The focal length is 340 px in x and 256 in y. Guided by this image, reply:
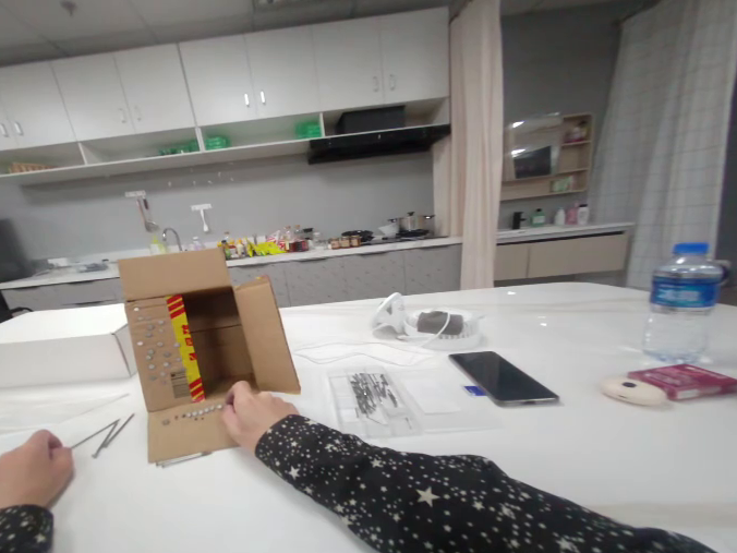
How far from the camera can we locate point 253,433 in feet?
1.163

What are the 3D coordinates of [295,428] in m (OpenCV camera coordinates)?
(-0.077, 0.217, 0.348)

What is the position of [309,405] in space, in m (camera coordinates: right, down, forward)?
(-0.084, 0.249, 0.480)

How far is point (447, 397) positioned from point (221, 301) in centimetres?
40.8

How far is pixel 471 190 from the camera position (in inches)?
94.34

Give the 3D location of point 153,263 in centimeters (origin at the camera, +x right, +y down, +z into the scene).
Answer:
(-29.0, -2.6, 41.6)

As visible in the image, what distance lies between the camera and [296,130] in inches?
93.18

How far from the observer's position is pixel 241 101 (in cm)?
211.8

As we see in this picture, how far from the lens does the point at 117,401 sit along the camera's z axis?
1.596 feet

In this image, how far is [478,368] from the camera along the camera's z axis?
59.9 cm

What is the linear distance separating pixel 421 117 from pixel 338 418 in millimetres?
2673

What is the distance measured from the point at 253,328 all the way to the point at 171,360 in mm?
133

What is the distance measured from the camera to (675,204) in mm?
2803

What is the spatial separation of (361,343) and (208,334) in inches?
12.54

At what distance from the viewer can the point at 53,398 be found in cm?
50.3

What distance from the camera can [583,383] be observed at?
0.561 m
